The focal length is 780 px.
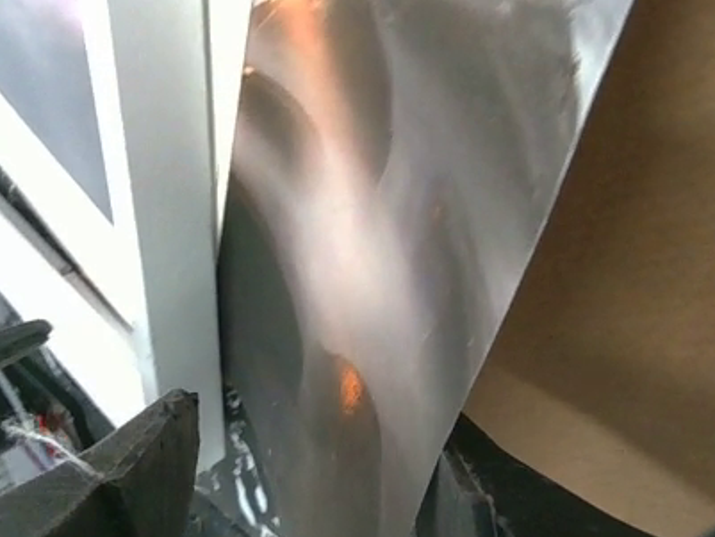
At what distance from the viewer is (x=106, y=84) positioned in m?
0.180

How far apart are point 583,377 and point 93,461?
3.55 inches

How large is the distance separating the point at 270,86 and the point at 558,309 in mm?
84

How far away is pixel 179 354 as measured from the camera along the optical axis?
0.245 m

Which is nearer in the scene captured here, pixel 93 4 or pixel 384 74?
pixel 384 74

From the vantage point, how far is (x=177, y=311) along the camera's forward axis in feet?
0.764

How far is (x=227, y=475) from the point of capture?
1.046ft

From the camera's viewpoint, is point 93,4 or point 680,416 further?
point 93,4

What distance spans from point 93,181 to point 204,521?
0.185 meters

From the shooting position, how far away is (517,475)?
0.097 metres

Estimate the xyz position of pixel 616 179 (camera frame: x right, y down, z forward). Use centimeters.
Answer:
(4.1, -1.4, 12.4)

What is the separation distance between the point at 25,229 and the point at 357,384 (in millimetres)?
244

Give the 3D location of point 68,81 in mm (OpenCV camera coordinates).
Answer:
(-98, -63, 262)

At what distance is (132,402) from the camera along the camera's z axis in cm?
29.5

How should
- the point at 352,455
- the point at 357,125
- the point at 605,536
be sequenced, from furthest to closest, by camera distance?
the point at 352,455
the point at 357,125
the point at 605,536

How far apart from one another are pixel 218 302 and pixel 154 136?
73 mm

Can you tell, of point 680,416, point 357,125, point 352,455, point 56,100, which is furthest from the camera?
point 56,100

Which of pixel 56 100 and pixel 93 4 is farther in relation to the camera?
pixel 56 100

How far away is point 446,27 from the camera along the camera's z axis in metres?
0.129

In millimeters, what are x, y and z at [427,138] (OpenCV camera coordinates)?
(12, -23, 141)

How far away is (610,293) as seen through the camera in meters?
0.134

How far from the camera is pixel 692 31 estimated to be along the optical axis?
106 mm

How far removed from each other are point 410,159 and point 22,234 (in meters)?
0.264
